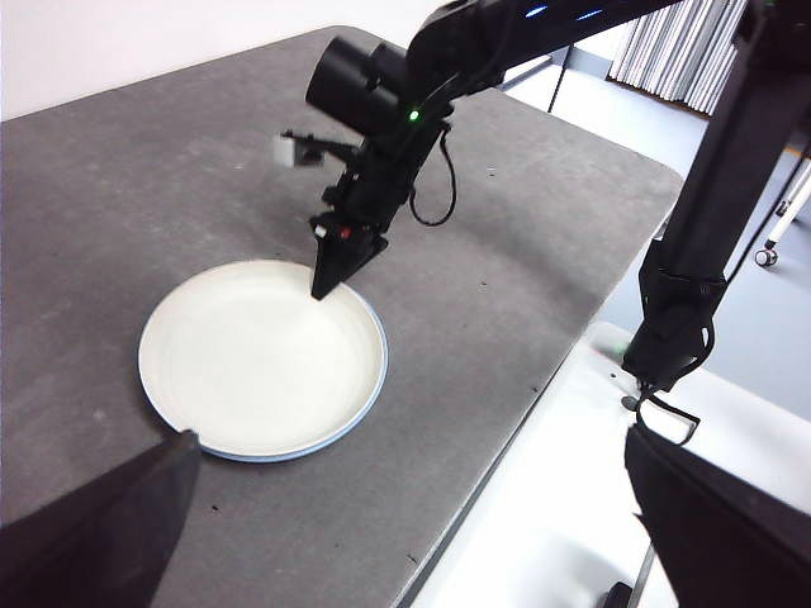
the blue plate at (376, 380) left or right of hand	left
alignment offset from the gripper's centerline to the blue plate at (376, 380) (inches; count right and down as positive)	[-1, 7]
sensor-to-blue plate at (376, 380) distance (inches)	21
